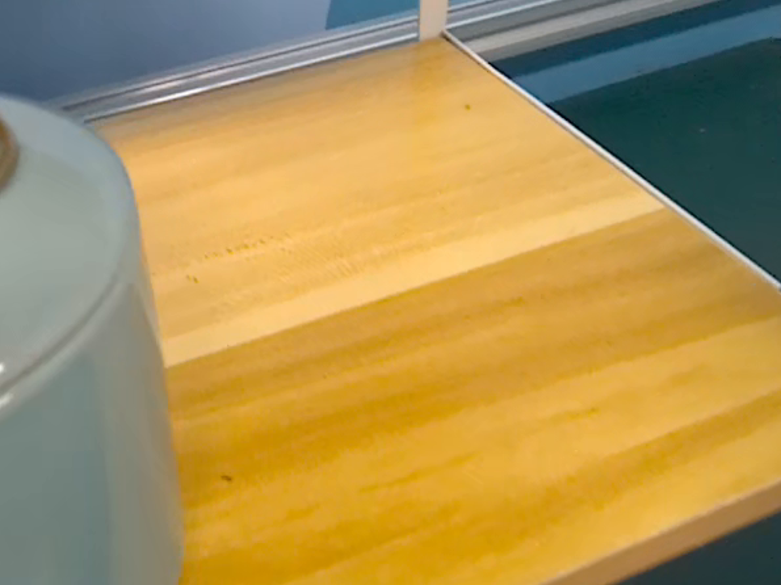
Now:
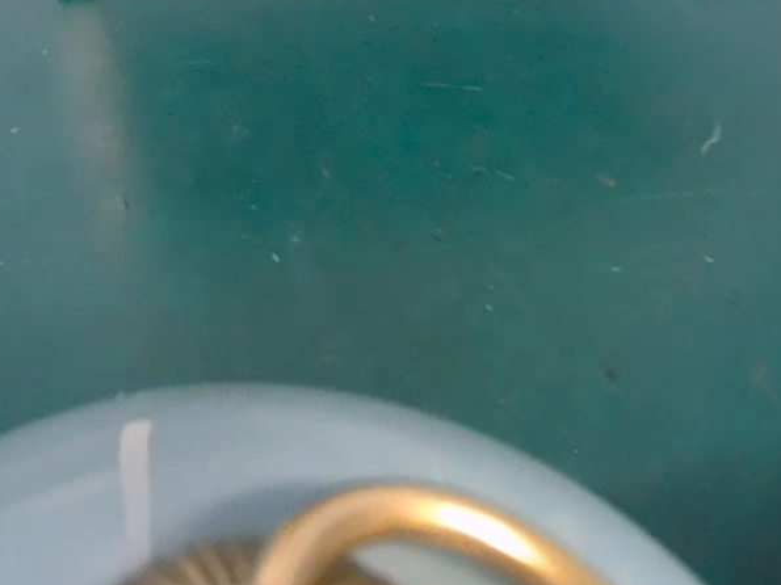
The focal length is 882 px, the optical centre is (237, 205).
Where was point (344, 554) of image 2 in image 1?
moved
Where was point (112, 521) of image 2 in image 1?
moved
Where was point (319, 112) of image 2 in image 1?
out of view
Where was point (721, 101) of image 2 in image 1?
out of view
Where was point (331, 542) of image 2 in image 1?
moved
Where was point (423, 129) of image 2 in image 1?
out of view
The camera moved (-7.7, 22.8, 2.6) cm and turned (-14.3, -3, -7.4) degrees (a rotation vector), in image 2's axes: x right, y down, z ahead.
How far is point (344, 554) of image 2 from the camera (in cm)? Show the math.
Same point in image 1: it moved, so can't triangulate
Depth ≈ 6.1 cm
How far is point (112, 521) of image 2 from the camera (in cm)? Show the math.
Same point in image 1: it moved, so can't triangulate
Depth ≈ 6.7 cm
